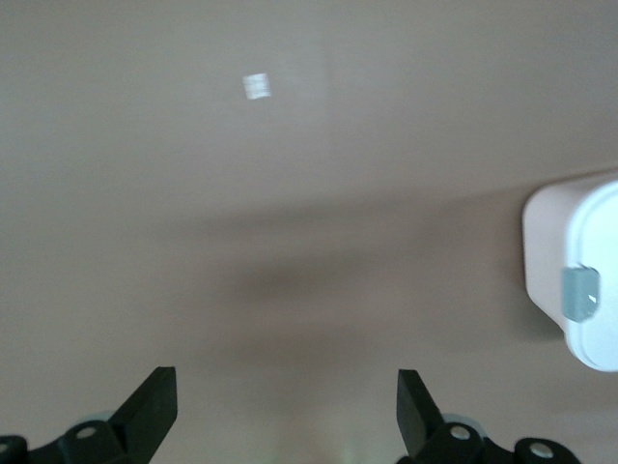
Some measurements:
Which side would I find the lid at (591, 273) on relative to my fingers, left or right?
right
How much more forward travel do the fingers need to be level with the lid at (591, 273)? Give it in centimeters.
24.9
